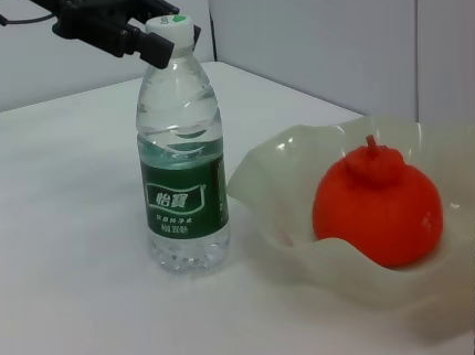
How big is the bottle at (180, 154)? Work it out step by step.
Physical span ≈ 18.4 cm
Edges: (171, 15), (189, 271)
Span in pixels = √((189 - 171)² + (271 - 15)²) = 257 px
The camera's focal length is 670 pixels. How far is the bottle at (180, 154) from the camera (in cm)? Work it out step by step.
Distance = focal length × physical span / span in pixels = 670 × 18.4 / 257 = 48.0 cm
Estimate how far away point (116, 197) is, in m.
0.61
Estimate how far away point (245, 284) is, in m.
0.46
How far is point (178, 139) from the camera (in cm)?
45.2
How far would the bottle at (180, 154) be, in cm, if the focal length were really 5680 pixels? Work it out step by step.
Distance = focal length × physical span / span in pixels = 5680 × 18.4 / 257 = 406.7 cm
